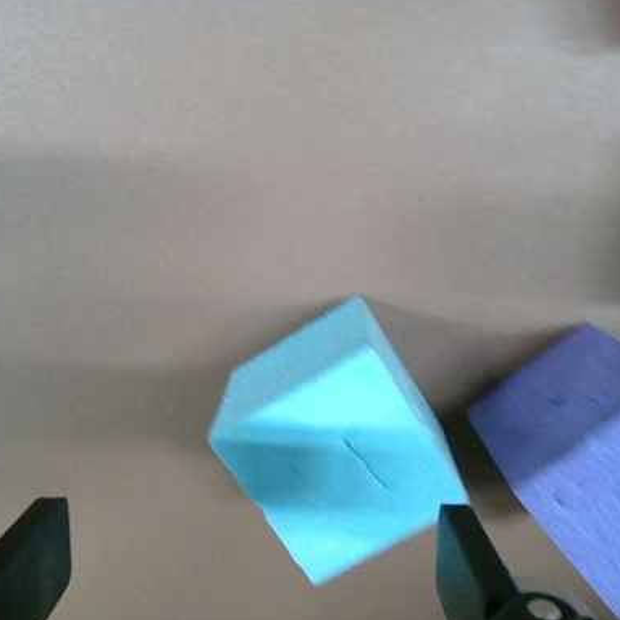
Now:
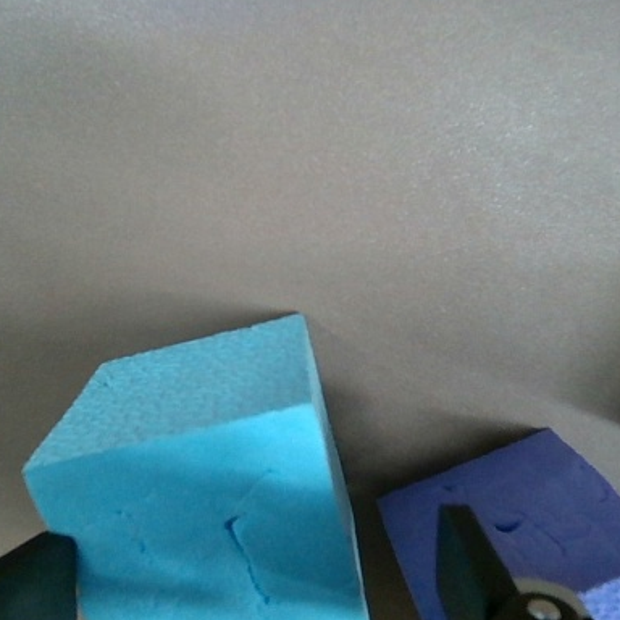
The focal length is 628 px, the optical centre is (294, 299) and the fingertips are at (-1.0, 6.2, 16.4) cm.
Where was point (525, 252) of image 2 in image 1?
[517, 200]
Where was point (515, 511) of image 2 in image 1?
[564, 388]
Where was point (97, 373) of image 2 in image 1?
[232, 377]
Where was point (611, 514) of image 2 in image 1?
out of view
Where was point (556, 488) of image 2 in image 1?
[592, 363]
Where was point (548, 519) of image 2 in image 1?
[588, 387]
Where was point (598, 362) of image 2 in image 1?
[606, 263]
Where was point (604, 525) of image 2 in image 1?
out of view
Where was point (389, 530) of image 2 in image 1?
[477, 428]
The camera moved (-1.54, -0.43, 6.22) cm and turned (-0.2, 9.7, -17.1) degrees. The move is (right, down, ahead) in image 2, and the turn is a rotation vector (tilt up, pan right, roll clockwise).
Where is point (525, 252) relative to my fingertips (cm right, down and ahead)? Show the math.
In image 1: (517, 200)
Lens distortion: small
Corrected for the turn = (517, 200) rotated by (0.2, -9.7, 17.1) degrees = (423, 254)
Shift in x = 423 − 525 = -102 px
Pixels from centre = 423 − 294 = 129 px
Depth = (focal length × move right − pixels from centre × move ahead) ÷ shift = (628 × (-1.54) − 129 × 6.22) ÷ (-102) = (-967.12 − 802.38) ÷ (-102) = -1769.5 ÷ (-102) = 17.3 cm
Right of the camera = (x − centre x) × depth ÷ focal length = (525 − 294) × 17.3 ÷ 628 = 6.4 cm
Down from the camera = (y − centre y) × depth ÷ focal length = (252 − 299) × 17.3 ÷ 628 = -1.3 cm
Offset = (right, down, depth) − fingertips = (6.4, -1.3, 17.3) − (-1.0, 6.2, 16.4) = (7.4, -7.5, 0.9) cm
If I closed now, would that point be between the fingertips? no
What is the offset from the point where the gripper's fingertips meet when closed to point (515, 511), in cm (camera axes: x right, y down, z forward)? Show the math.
In image 1: (564, 388)
Lens distortion: small
Corrected for the turn = (564, 388) rotated by (0.2, -9.7, 17.1) degrees = (412, 438)
Shift in x = 412 − 515 = -103 px
Pixels from centre = 412 − 294 = 118 px
Depth = (focal length × move right − pixels from centre × move ahead) ÷ shift = (628 × (-1.54) − 118 × 6.22) ÷ (-103) = (-967.12 − 733.96) ÷ (-103) = -1701.08 ÷ (-103) = 16.5 cm
Right of the camera = (x − centre x) × depth ÷ focal length = (515 − 294) × 16.5 ÷ 628 = 5.8 cm
Down from the camera = (y − centre y) × depth ÷ focal length = (511 − 299) × 16.5 ÷ 628 = 5.6 cm
Offset = (right, down, depth) − fingertips = (5.8, 5.6, 16.5) − (-1.0, 6.2, 16.4) = (6.8, -0.6, 0.1) cm
If I closed now, would that point be between the fingertips? no
